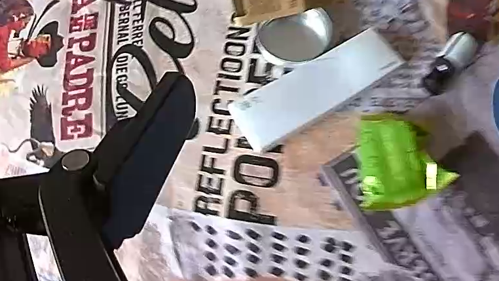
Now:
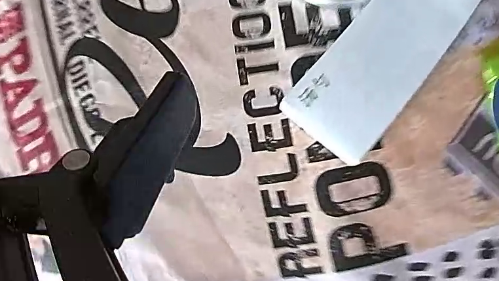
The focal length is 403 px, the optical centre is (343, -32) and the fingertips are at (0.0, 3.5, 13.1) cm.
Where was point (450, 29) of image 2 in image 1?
[344, 95]
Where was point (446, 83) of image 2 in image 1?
[334, 129]
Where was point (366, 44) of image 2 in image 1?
[287, 87]
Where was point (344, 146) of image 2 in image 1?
[256, 140]
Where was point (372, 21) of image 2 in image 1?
[296, 76]
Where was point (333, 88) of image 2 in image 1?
[260, 104]
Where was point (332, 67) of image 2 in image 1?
[263, 94]
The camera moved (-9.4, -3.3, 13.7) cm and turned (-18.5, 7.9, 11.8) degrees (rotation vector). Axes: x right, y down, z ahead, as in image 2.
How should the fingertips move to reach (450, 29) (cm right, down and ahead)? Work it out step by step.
In image 1: (344, 95)
Lens distortion: small
Corrected for the turn = (344, 95) rotated by (18.5, -7.9, -11.8) degrees = (301, -35)
Parallax in x = 301 - 450 = -149 px
Pixels from centre = 301 - 343 = -42 px
Depth = (focal length × move right - pixels from centre × move ahead) / parallax = (403 × (-9.4) - (-42) × 13.7) / (-149) = (-3788.2 - (-575.4)) / (-149) = -3212.8 / (-149) = 21.6 cm
Right of the camera ≈ 5.9 cm
Down from the camera ≈ 3.4 cm
From the fingertips = (right, down, depth) - fingertips = (5.9, 3.4, 21.6) - (0.0, 3.5, 13.1) = (5.9, -0.1, 8.5) cm
Would the fingertips close on that exact spot? no
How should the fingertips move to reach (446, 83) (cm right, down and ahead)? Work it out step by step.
In image 1: (334, 129)
Lens distortion: small
Corrected for the turn = (334, 129) rotated by (18.5, -7.9, -11.8) degrees = (299, -3)
Parallax in x = 299 - 446 = -147 px
Pixels from centre = 299 - 343 = -44 px
Depth = (focal length × move right - pixels from centre × move ahead) / parallax = (403 × (-9.4) - (-44) × 13.7) / (-147) = (-3788.2 - (-602.8)) / (-147) = -3185.4 / (-147) = 21.7 cm
Right of the camera ≈ 5.9 cm
Down from the camera ≈ 6.5 cm
From the fingertips = (right, down, depth) - fingertips = (5.9, 6.5, 21.7) - (0.0, 3.5, 13.1) = (5.9, 3.0, 8.6) cm
Would the fingertips close on that exact spot? no
